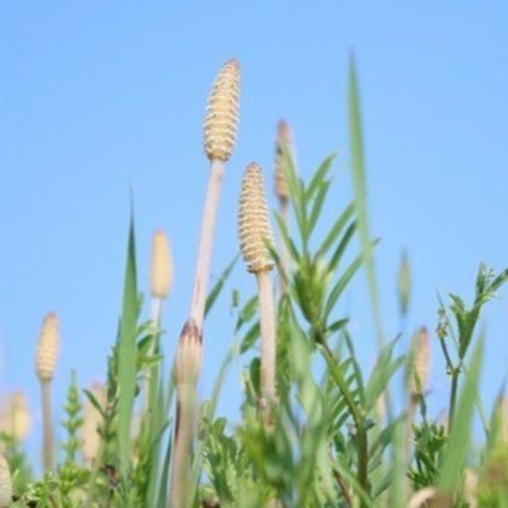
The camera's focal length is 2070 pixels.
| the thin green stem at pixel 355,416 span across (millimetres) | 2 |
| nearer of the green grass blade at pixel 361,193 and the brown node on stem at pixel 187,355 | green grass blade |
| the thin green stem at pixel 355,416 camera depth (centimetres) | 53.9 |
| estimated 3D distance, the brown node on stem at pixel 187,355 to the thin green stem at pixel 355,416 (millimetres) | 90 |
